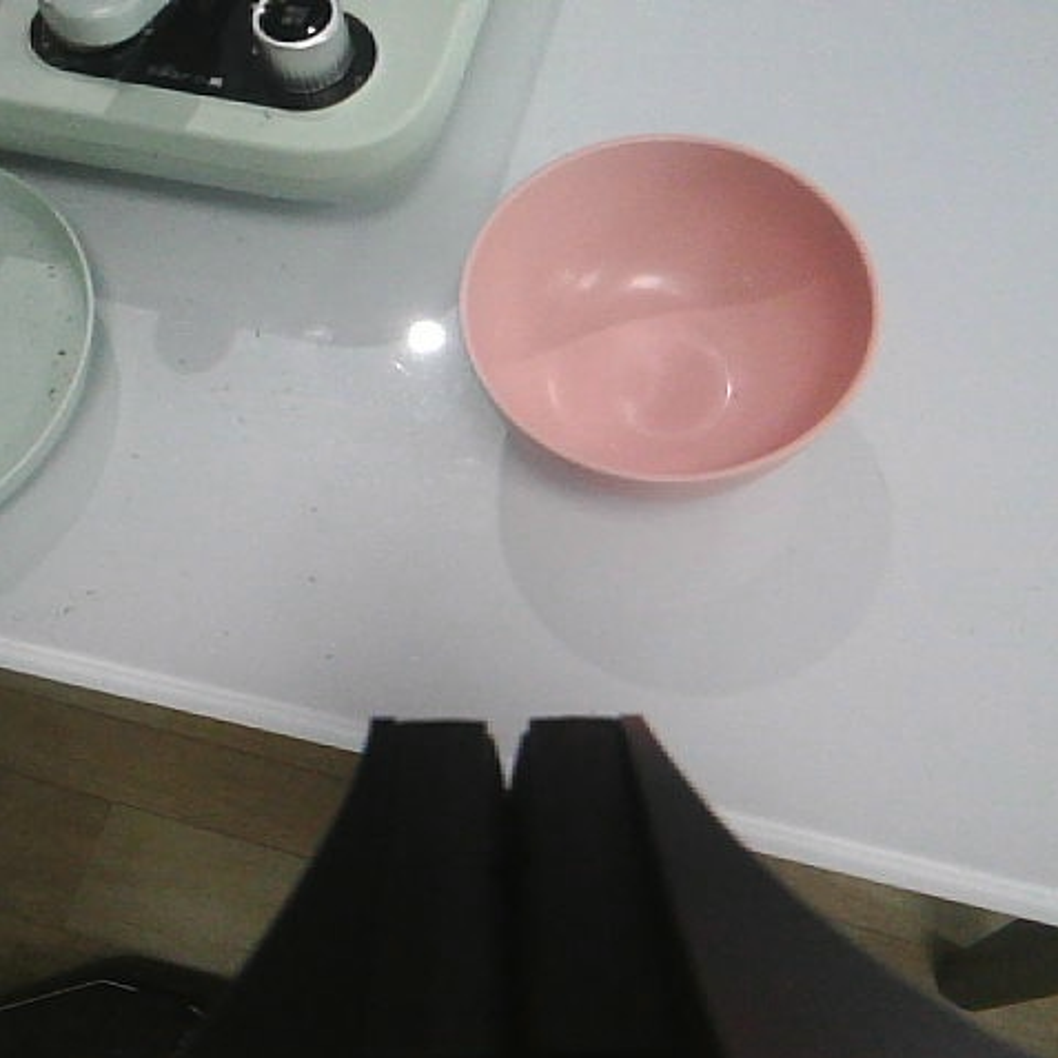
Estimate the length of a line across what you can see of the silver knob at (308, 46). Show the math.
True size ≈ 3.2 cm
Edge pixels: (258, 46), (351, 46)
Size in the image = 351 - 258 = 93 px
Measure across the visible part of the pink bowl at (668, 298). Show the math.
True size ≈ 13.5 cm
Edge pixels: (462, 308), (875, 308)
Size in the image = 875 - 462 = 413 px
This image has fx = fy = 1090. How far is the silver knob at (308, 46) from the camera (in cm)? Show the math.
Depth = focal length * true size / size in the image = 1090 * 3.2 / 93 = 37.5 cm
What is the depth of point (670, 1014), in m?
0.074
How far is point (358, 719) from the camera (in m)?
0.365
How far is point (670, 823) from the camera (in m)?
0.090
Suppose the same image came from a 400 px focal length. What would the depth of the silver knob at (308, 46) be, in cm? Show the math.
Depth = focal length * true size / size in the image = 400 * 3.2 / 93 = 13.8 cm
